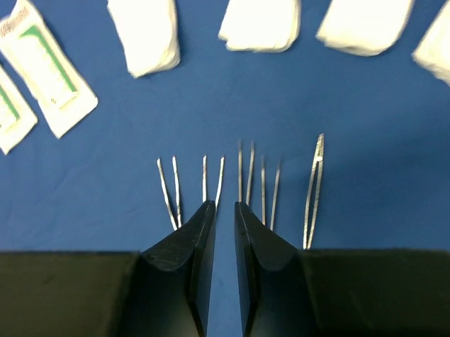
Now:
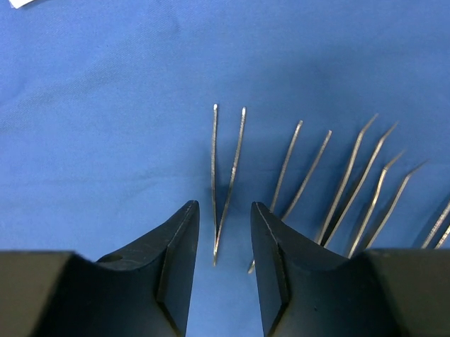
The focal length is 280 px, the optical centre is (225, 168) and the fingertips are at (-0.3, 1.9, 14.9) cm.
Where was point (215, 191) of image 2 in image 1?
[172, 210]
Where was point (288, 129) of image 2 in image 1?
[200, 161]
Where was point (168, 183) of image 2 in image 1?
[146, 211]
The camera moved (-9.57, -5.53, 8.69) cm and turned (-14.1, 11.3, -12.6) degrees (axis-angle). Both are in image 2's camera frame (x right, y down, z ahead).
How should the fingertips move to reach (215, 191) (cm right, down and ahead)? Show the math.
In image 1: (172, 210)
Lens distortion: small
Without the rotation = (172, 210) rotated by (14.1, -11.3, 12.6) degrees = (111, 122)
Shift in x = 111 - 215 = -104 px
Pixels from centre = 111 - 225 = -114 px
Depth = (focal length * move right - pixels from centre * move ahead) / shift = (280 * (-9.57) - (-114) * 8.69) / (-104) = (-2679.6 - (-990.66)) / (-104) = -1688.94 / (-104) = 16.2 cm
Right of the camera = (x - centre x) * depth / focal length = (215 - 225) * 16.2 / 280 = -0.6 cm
Down from the camera = (y - centre y) * depth / focal length = (191 - 168) * 16.2 / 280 = 1.3 cm
Offset = (right, down, depth) - fingertips = (-0.6, 1.3, 16.2) - (-0.3, 1.9, 14.9) = (-0.3, -0.6, 1.3) cm
Is that point where the fingertips would close? maybe
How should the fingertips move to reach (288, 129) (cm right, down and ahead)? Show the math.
In image 1: (200, 161)
Lens distortion: small
Without the rotation = (200, 161) rotated by (14.1, -11.3, 12.6) degrees = (151, 77)
Shift in x = 151 - 288 = -137 px
Pixels from centre = 151 - 225 = -74 px
Depth = (focal length * move right - pixels from centre * move ahead) / shift = (280 * (-9.57) - (-74) * 8.69) / (-137) = (-2679.6 - (-643.06)) / (-137) = -2036.54 / (-137) = 14.9 cm
Right of the camera = (x - centre x) * depth / focal length = (288 - 225) * 14.9 / 280 = 3.4 cm
Down from the camera = (y - centre y) * depth / focal length = (129 - 168) * 14.9 / 280 = -2.1 cm
Offset = (right, down, depth) - fingertips = (3.4, -2.1, 14.9) - (-0.3, 1.9, 14.9) = (3.7, -4.0, 0.0) cm
Is that point where the fingertips would close? no
